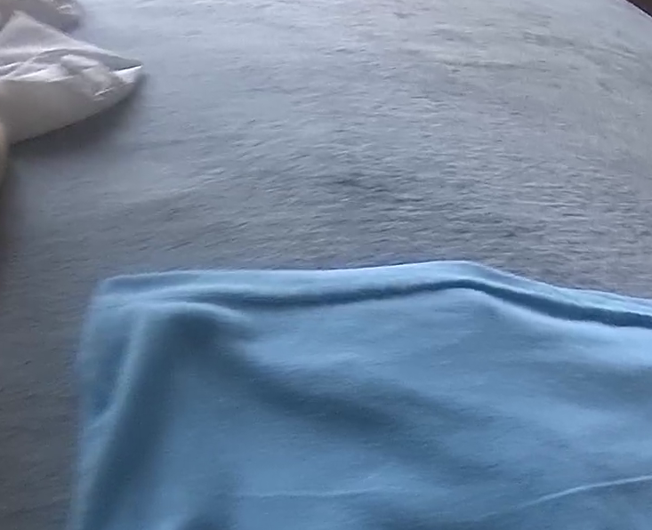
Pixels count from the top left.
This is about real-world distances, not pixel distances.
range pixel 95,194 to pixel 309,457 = 0.172 m
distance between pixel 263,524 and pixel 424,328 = 0.099 m
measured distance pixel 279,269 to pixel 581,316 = 0.135 m
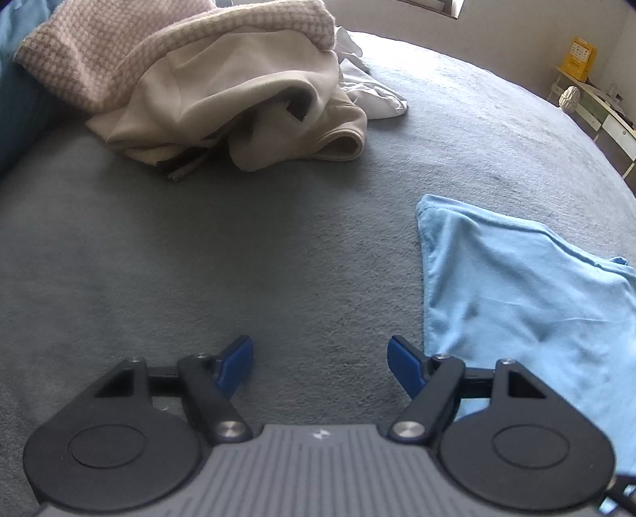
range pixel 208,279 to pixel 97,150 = 0.219 m
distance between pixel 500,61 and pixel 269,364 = 2.002 m
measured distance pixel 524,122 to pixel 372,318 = 0.622 m
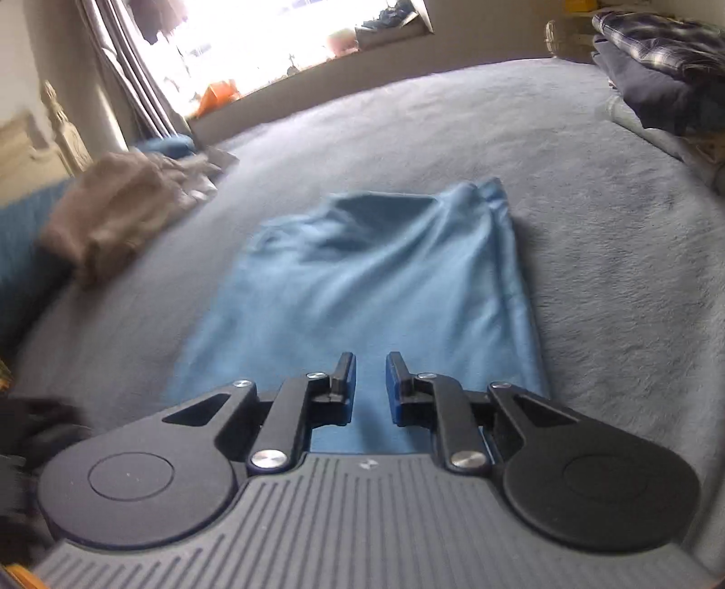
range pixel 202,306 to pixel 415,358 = 0.230 m
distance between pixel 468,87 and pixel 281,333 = 0.689 m
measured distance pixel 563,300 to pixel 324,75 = 1.765 m
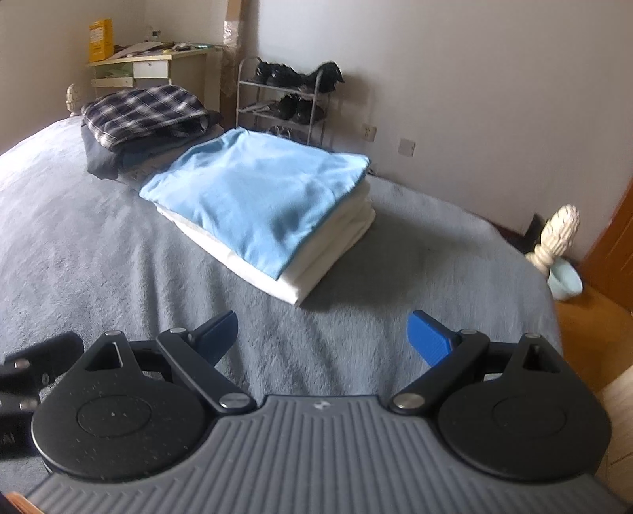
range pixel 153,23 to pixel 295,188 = 2.078 m
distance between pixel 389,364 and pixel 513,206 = 1.611 m
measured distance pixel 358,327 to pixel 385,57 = 1.432 m
